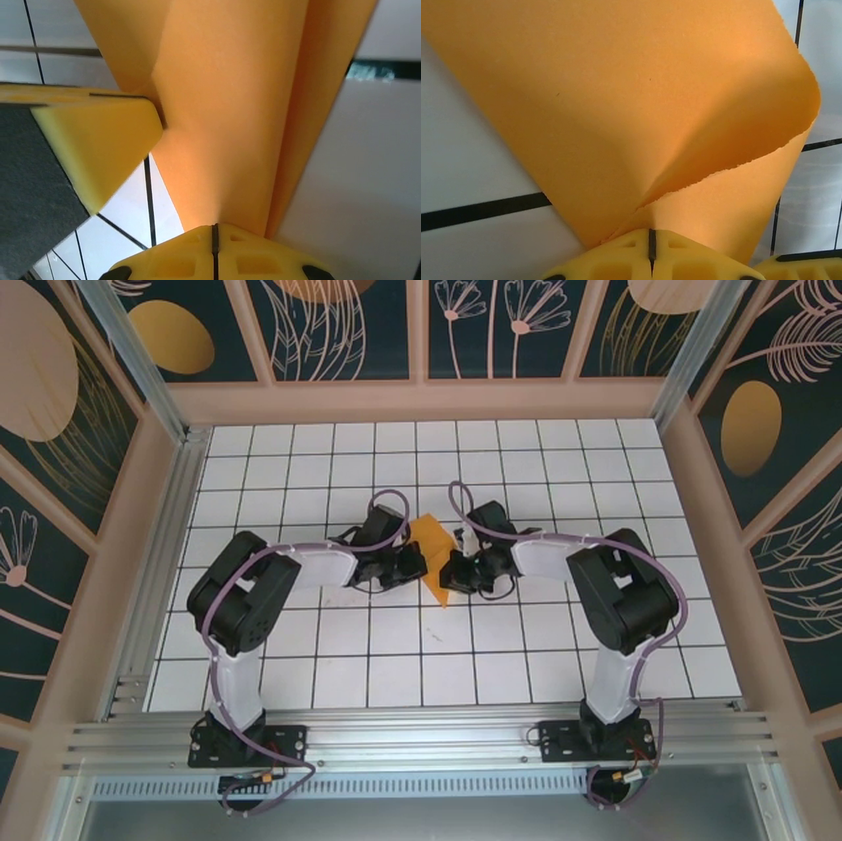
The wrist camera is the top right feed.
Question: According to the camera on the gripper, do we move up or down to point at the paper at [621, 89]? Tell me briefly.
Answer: Up, in its own frame.

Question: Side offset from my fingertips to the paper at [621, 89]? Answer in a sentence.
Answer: It comes to 0.9 cm to the left.

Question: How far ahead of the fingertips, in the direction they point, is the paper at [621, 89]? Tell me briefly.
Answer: 0.9 cm forward.

